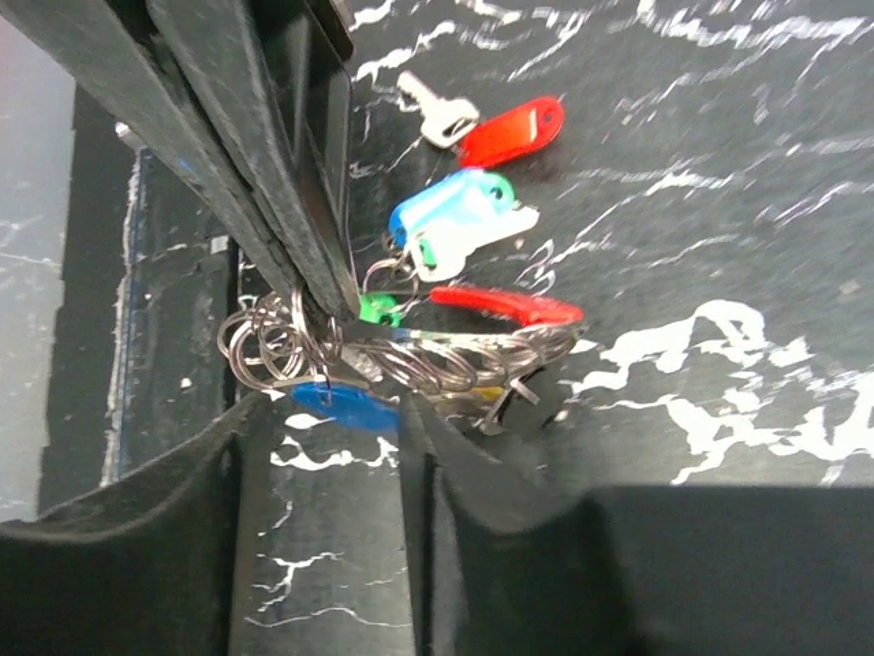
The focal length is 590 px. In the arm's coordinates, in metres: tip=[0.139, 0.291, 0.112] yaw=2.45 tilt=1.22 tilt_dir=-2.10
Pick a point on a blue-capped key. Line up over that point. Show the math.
Blue-capped key: at (351, 403)
Going straight down, the gripper lands at: (342, 408)
Gap right in the image: about 0.001 m
Gap up in the image: about 0.001 m
Image right, in the arm's axes = (cos(yaw), sin(yaw)) = (cos(2.45), sin(2.45)) = (-0.770, 0.638)
Image up, in the arm's axes = (-sin(yaw), cos(yaw)) = (-0.638, -0.770)
Move = gap right * image right + gap up * image up = 0.001 * (-0.770, 0.638) + 0.001 * (-0.638, -0.770) = (-0.001, 0.000) m
New position = tip + move = (0.139, 0.291) + (-0.001, 0.000) = (0.138, 0.291) m
Length of the move = sqrt((-0.001)^2 + 0.000^2) = 0.001 m
Lined up already (within 0.02 m)? 0.001 < 0.02, so yes
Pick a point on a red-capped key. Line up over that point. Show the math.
Red-capped key: at (520, 130)
Going straight down, the gripper lands at: (342, 408)
Gap right in the image: about 0.044 m
Gap up in the image: about 0.124 m
Image right, in the arm's axes = (cos(yaw), sin(yaw)) = (cos(2.45), sin(2.45)) = (-0.770, 0.638)
Image up, in the arm's axes = (-sin(yaw), cos(yaw)) = (-0.638, -0.770)
Move = gap right * image right + gap up * image up = 0.044 * (-0.770, 0.638) + 0.124 * (-0.638, -0.770) = (-0.113, -0.067) m
New position = tip + move = (0.139, 0.291) + (-0.113, -0.067) = (0.026, 0.224) m
Length of the move = sqrt((-0.113)^2 + (-0.067)^2) = 0.131 m
Lined up already (within 0.02 m)? 0.131 >= 0.02, so no
